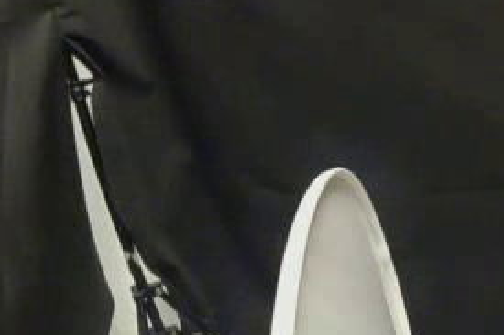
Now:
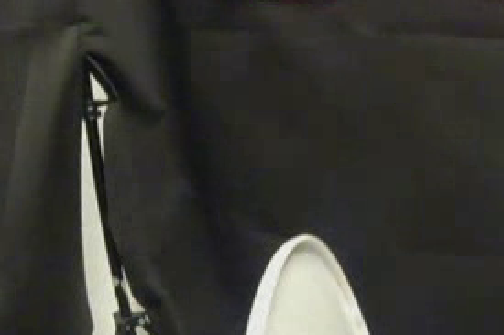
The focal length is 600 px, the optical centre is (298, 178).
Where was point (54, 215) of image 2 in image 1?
[52, 200]
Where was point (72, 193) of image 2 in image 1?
[70, 175]
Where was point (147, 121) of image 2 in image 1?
[136, 93]
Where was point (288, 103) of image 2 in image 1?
[270, 59]
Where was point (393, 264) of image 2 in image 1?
[400, 207]
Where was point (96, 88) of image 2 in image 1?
[80, 68]
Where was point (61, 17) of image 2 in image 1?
[34, 5]
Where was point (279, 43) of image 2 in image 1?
[250, 0]
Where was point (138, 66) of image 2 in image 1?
[119, 41]
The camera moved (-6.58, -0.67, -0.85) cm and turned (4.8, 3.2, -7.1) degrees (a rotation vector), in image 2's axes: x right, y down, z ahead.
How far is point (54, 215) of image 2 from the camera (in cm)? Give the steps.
Match in image 1: (52, 200)
Lens distortion: too large to triangulate
Estimated depth: about 98.5 cm
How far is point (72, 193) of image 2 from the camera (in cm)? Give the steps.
Match in image 1: (70, 175)
Lens distortion: too large to triangulate
Estimated depth: about 103.8 cm
